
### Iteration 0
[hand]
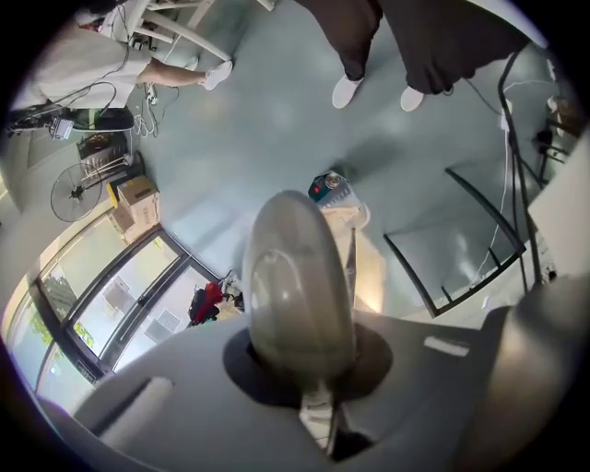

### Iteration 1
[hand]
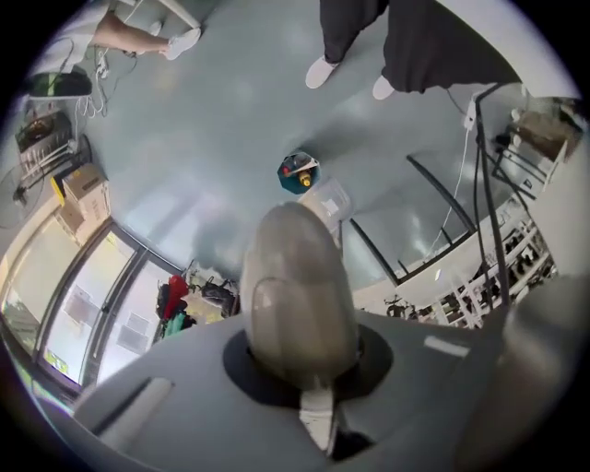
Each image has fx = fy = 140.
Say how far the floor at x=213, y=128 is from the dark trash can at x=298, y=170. About 62 cm.
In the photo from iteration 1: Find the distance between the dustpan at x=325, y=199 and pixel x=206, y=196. About 99 cm.
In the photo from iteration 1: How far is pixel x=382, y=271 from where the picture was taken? About 188 cm.
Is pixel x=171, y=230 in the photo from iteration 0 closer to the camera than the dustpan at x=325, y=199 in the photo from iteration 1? No.
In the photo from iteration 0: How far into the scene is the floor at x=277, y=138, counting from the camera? About 80 cm.
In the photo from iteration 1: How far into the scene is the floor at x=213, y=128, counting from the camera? About 68 cm.
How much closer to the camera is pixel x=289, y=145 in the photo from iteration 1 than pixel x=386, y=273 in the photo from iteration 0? 46 cm.
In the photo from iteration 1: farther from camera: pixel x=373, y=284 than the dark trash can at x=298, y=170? Yes.
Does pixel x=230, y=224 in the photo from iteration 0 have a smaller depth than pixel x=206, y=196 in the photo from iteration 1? No.
